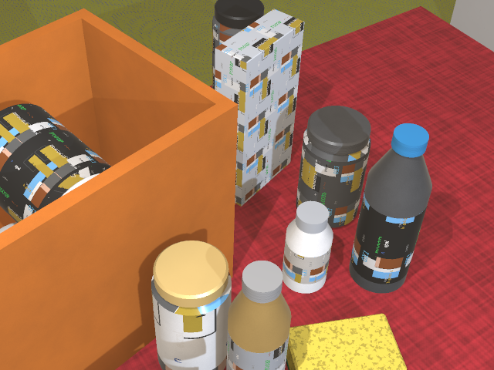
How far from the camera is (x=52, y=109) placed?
0.700 m

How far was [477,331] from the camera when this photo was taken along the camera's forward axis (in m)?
0.700

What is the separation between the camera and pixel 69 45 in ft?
2.209

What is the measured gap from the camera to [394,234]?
0.668 metres

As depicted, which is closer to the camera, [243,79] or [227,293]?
[227,293]

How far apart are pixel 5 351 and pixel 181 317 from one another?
5.21 inches

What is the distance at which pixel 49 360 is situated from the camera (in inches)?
22.57

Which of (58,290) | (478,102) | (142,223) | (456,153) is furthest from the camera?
(478,102)

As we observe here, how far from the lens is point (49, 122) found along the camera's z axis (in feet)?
2.051

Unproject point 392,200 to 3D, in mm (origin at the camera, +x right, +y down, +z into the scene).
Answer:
(127, 14, 641)

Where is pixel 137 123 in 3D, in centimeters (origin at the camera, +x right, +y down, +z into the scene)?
(-10.3, -5.8, 69.2)

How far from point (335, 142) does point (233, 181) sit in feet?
0.402

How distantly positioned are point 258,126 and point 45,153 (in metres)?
0.241

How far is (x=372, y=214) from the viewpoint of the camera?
2.184 ft

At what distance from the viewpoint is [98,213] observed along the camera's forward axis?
1.719ft

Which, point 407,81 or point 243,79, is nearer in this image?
point 243,79

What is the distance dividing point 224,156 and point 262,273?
0.116m

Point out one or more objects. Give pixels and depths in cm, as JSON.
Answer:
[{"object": "jar", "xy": [334, 162], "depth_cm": 71.6}, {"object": "bottle", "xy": [307, 248], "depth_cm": 68.0}]
